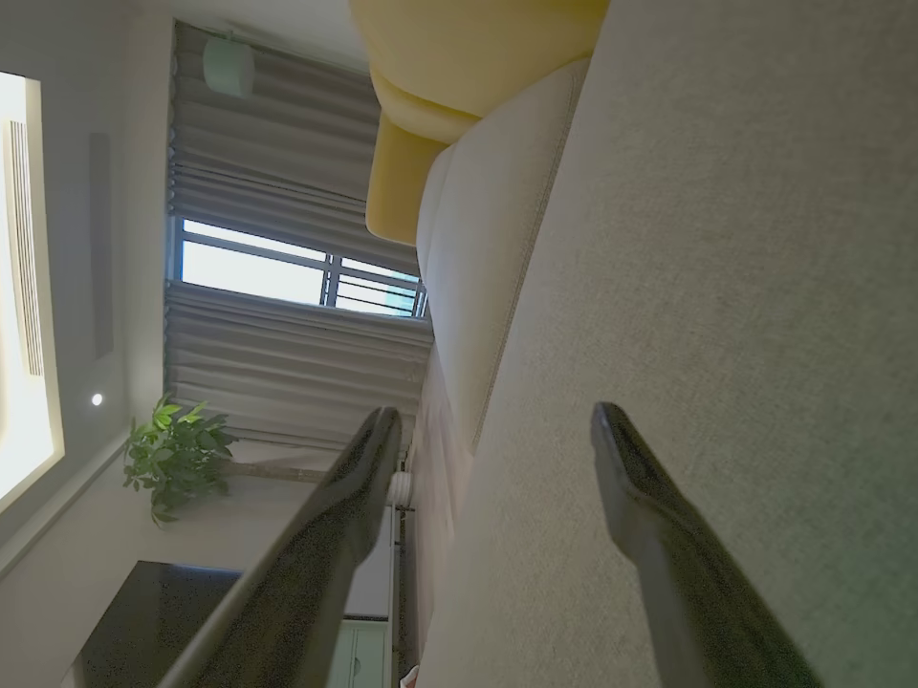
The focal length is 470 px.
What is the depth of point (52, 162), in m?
2.49
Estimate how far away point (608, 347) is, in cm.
23.0
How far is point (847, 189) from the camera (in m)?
0.13
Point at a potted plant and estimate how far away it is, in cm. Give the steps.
Pixel: (176, 450)
Edge pixels: (125, 481), (224, 430)
Size in pixels = √((224 - 125)² + (481 - 430)²) = 111 px
Real size ≈ 70.5 cm
Distance = focal length · real size / size in pixels = 470 · 70.5 / 111 = 298.5 cm
